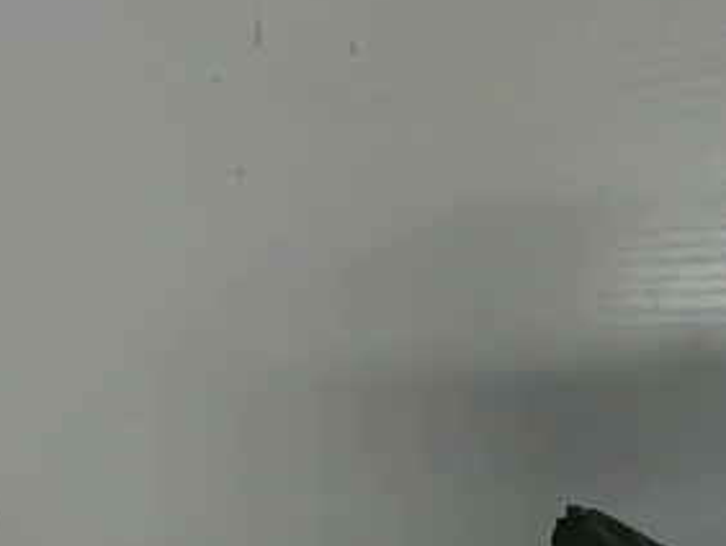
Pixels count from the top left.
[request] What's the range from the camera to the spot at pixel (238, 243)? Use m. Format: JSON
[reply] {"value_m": 0.373}
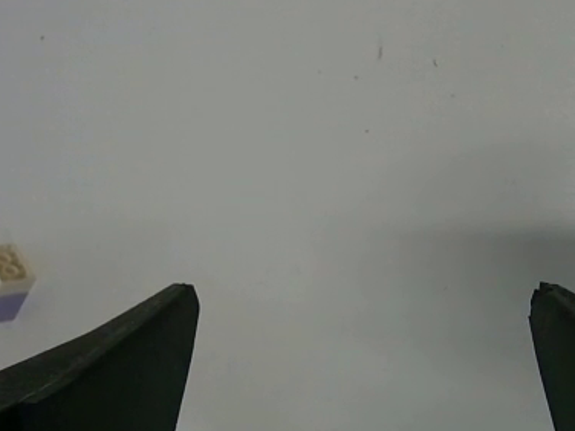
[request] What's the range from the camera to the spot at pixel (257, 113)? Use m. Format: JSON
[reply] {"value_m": 0.429}
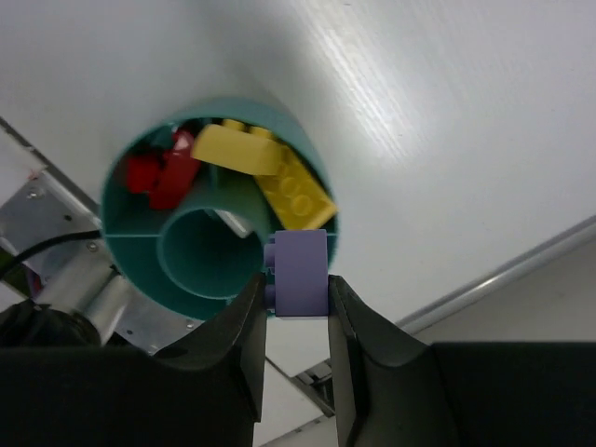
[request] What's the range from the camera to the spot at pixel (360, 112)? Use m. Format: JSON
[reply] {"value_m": 0.288}
